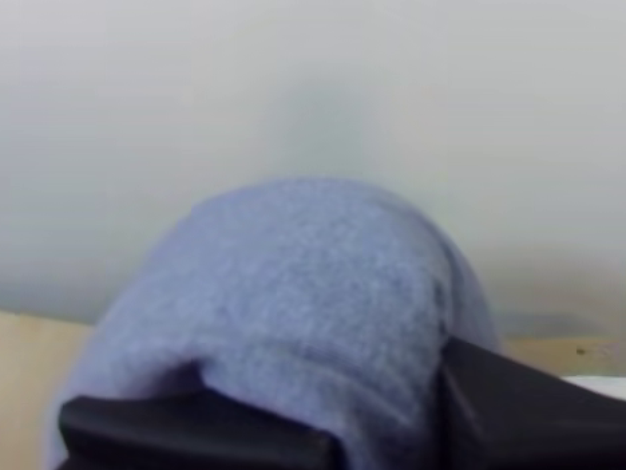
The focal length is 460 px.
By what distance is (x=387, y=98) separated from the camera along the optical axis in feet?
1.119

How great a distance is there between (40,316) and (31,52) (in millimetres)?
277

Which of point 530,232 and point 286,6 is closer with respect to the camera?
point 286,6

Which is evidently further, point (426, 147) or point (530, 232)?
point (530, 232)

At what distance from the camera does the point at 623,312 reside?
0.521 metres

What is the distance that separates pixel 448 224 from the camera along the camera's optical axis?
0.418 meters

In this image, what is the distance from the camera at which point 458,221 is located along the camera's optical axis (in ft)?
1.368

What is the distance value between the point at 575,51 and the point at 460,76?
0.102 metres

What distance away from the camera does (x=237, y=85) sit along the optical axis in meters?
0.335

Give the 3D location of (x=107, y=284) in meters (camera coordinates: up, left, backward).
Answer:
(-0.053, 0.224, -0.460)

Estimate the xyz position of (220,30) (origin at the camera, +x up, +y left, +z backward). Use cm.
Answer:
(14.6, 7.3, -30.8)

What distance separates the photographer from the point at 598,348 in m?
0.409

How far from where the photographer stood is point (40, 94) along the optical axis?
0.332m

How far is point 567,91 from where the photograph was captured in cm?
32.9

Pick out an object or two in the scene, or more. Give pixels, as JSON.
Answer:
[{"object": "blue shirt", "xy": [298, 276]}]

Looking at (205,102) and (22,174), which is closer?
(205,102)

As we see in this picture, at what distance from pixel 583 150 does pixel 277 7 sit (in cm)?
29.6

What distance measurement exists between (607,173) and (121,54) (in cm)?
45.1
